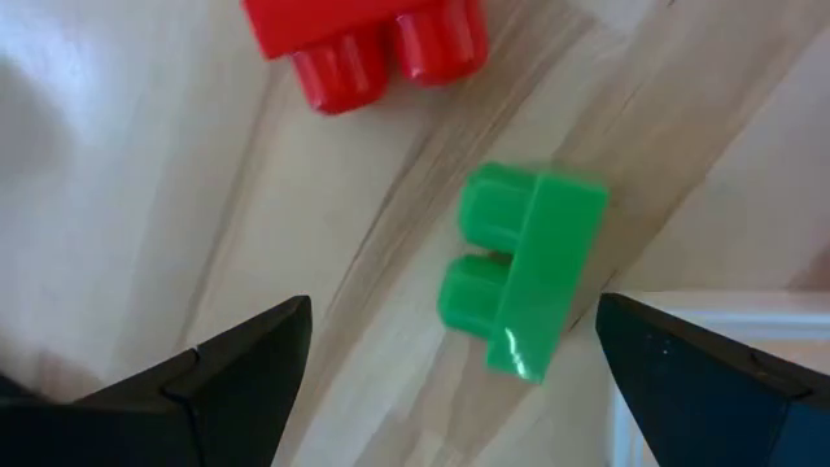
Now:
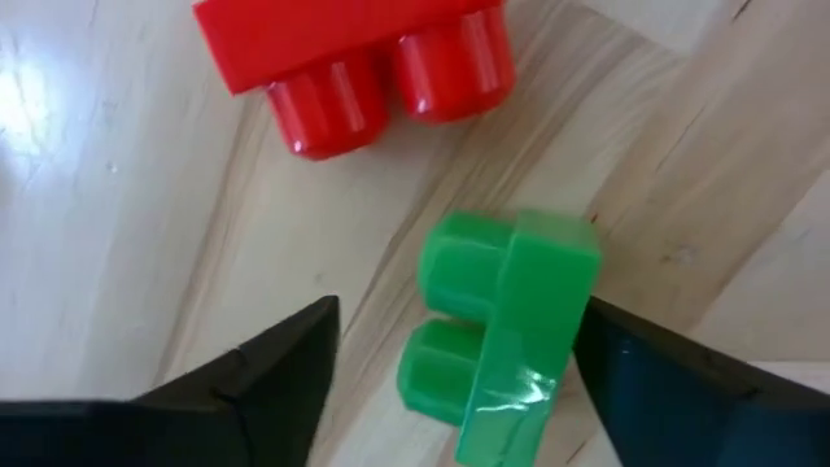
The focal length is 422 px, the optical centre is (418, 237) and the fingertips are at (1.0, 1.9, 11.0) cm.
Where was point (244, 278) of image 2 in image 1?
[266, 221]
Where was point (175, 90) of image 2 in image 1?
[212, 58]
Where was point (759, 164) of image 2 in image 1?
[690, 124]
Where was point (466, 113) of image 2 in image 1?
[449, 78]
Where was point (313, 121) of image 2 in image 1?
[328, 83]
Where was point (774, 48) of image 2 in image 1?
[700, 30]
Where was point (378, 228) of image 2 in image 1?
[379, 175]
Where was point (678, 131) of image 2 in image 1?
[625, 96]
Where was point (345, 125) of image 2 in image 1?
[354, 87]
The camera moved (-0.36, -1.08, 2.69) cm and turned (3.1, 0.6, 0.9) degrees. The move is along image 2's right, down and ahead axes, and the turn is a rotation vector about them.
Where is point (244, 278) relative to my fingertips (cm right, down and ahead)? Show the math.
Same point in image 1: (266, 221)
Lens distortion: small
With the camera's turn undone = (266, 221) rotated by (-3.1, -0.6, -0.9) degrees = (261, 246)
Disparity in y = 246 - 278 = -32 px
Pixels from centre = 246 - 237 = 9 px
Depth = (focal length * move down - pixels from centre * move ahead) / disparity = (422 * (-1.08) - 9 * 2.69) / (-32) = (-455.76 - 24.21) / (-32) = -479.97 / (-32) = 15.0 cm
Right of the camera = (x - centre x) * depth / focal length = (244 - 418) * 15.0 / 422 = -6.2 cm
Down from the camera = (y - centre y) * depth / focal length = (278 - 237) * 15.0 / 422 = 1.5 cm
Offset = (right, down, depth) - fingertips = (-6.2, 1.5, 15.0) - (1.0, 1.9, 11.0) = (-7.2, -0.4, 4.0) cm
If I closed now, would that point be between the fingertips? no
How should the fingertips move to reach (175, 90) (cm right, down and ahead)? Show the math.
Same point in image 1: (212, 58)
Lens distortion: small
With the camera's turn undone = (212, 58) rotated by (-3.1, -0.6, -0.9) degrees = (208, 87)
Disparity in x = 208 - 175 = 33 px
Pixels from centre = 208 - 418 = -210 px
Depth = (focal length * move right - pixels from centre * move ahead) / disparity = (422 * (-0.36) - (-210) * 2.69) / 33 = (-151.92 - (-564.9)) / 33 = 412.98 / 33 = 12.5 cm
Right of the camera = (x - centre x) * depth / focal length = (175 - 418) * 12.5 / 422 = -7.2 cm
Down from the camera = (y - centre y) * depth / focal length = (90 - 237) * 12.5 / 422 = -4.4 cm
Offset = (right, down, depth) - fingertips = (-7.2, -4.4, 12.5) - (1.0, 1.9, 11.0) = (-8.2, -6.3, 1.5) cm
If I closed now, would that point be between the fingertips? no
